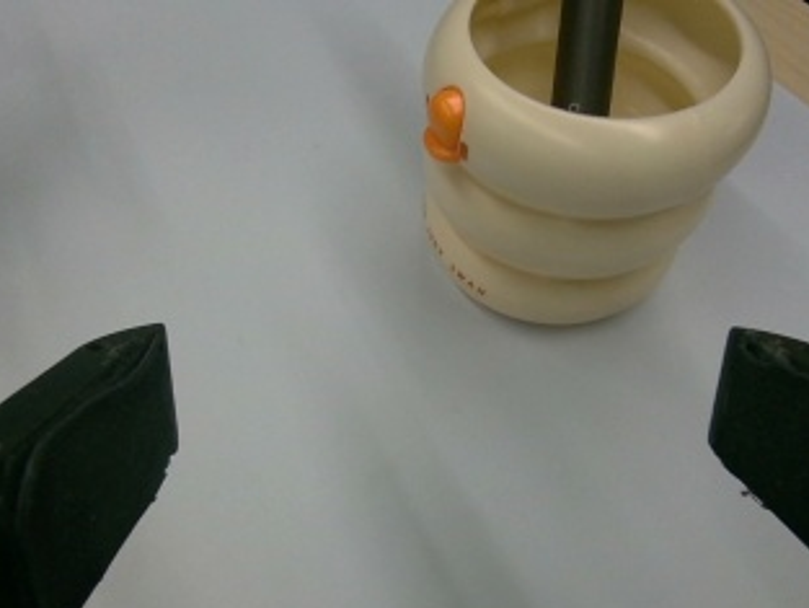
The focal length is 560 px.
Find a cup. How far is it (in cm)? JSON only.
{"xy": [567, 192], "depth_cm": 15.5}
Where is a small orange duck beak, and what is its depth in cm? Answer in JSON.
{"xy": [443, 143], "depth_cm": 16.7}
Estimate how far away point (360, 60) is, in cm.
31.5
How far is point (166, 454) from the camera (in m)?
0.082
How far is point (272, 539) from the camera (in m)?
0.191
